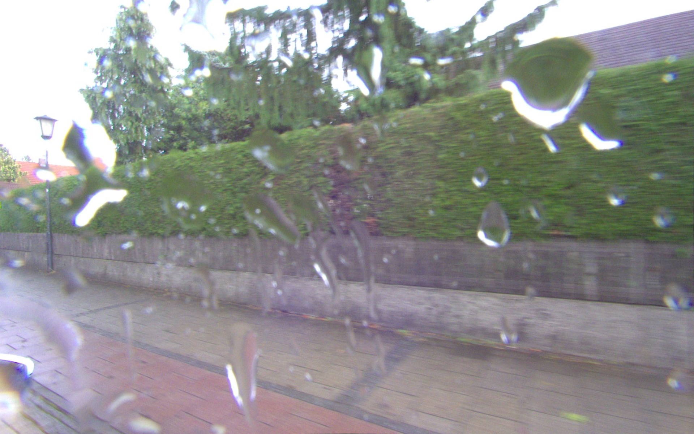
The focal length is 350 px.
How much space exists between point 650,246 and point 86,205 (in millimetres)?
10550

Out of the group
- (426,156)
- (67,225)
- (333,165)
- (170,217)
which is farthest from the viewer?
(67,225)

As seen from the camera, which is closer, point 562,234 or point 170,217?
point 562,234

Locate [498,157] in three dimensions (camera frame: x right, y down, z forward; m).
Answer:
(1.57, -0.66, 3.68)

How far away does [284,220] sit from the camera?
513 cm

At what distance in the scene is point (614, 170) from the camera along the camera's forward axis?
3.15 meters

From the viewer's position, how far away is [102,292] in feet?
22.4

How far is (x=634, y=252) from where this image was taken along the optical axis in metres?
3.19

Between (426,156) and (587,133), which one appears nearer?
(587,133)

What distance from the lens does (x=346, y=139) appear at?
479cm

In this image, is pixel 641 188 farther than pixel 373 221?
No

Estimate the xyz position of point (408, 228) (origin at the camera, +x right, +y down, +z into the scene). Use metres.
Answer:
(0.72, 0.05, 4.24)

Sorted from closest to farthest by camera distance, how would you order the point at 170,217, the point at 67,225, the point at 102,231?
the point at 170,217 → the point at 102,231 → the point at 67,225

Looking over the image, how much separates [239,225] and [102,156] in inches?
339

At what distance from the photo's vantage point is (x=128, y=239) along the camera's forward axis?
302 inches

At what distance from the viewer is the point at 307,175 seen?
487 cm

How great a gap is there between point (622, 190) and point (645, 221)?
0.31 m

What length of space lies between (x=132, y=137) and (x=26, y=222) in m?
4.37

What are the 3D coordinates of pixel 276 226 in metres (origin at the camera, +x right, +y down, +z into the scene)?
(-1.05, 0.04, 5.24)

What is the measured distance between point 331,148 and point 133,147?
392 inches

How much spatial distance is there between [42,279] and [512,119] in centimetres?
1063

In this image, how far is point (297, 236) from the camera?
5044 mm

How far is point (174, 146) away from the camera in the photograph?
38.6 ft
